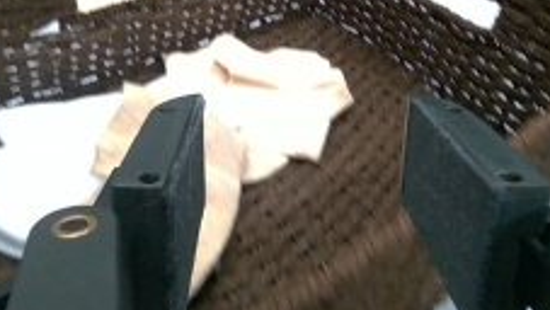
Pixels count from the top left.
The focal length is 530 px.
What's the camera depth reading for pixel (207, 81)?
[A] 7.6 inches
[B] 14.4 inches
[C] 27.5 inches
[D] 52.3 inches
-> [B] 14.4 inches
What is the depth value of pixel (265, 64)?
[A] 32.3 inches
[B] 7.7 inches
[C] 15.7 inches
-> [C] 15.7 inches
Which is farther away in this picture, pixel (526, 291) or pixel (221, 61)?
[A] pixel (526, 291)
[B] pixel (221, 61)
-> [B] pixel (221, 61)
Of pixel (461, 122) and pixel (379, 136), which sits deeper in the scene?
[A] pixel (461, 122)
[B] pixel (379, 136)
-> [B] pixel (379, 136)
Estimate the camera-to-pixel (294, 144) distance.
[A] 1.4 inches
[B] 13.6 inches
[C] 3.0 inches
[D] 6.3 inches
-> [B] 13.6 inches
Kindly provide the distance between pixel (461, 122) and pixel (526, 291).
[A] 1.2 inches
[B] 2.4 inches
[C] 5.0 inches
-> [A] 1.2 inches
